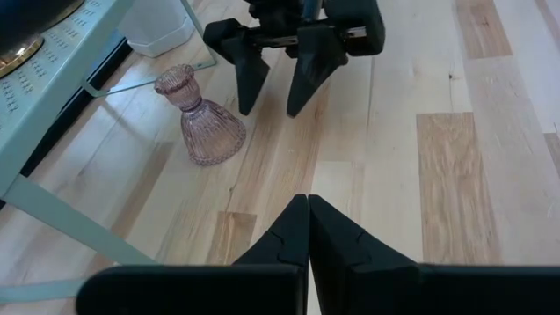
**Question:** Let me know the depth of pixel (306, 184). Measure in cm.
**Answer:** Roughly 26.8 centimetres from the viewpoint.

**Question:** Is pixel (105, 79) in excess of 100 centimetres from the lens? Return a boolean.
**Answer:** false

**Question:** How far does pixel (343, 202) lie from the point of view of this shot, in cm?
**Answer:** Looks like 24.6 centimetres.

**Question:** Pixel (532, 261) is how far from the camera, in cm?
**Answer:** Somewhere near 18.2 centimetres.

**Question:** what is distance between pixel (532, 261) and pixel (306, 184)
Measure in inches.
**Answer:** Close to 6.7 inches.

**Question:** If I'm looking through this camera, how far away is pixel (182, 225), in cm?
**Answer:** It's roughly 28.1 centimetres from the lens.

